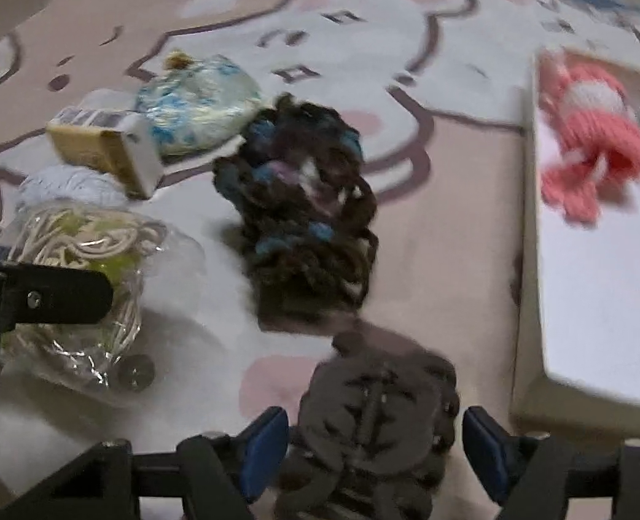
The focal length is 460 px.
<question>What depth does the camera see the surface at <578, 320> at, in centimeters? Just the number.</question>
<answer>20.8</answer>
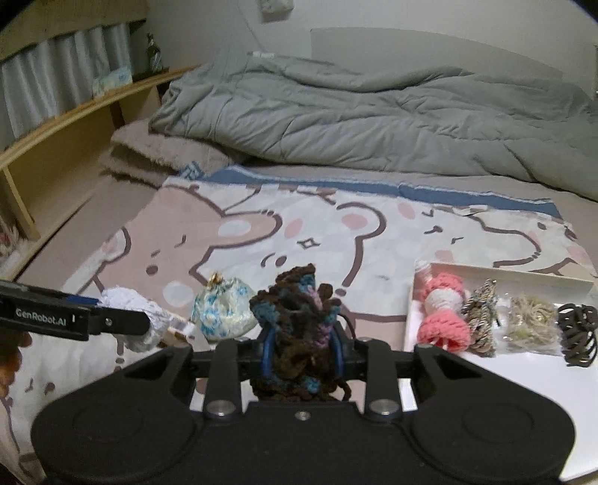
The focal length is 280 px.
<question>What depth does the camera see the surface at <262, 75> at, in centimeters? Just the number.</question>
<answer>80.5</answer>
